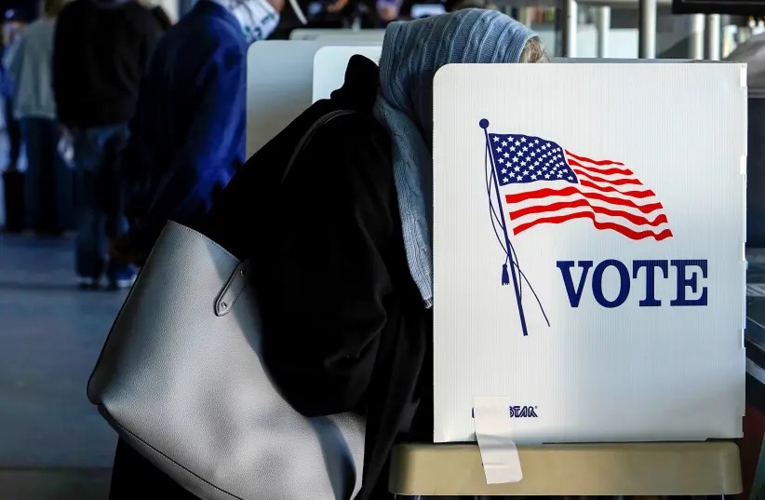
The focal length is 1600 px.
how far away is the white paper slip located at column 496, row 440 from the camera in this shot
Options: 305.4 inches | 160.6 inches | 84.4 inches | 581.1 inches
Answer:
84.4 inches
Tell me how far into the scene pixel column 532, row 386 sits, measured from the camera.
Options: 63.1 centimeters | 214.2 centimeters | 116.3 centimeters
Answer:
214.2 centimeters
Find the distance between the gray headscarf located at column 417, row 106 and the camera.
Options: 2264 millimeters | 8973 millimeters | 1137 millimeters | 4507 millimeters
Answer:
2264 millimeters
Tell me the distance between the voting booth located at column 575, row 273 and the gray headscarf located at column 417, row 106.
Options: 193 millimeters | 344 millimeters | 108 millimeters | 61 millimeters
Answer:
344 millimeters
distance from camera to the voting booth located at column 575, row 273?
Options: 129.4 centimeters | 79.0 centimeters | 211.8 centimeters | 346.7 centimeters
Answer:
211.8 centimeters
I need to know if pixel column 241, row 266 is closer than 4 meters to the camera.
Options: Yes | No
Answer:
Yes
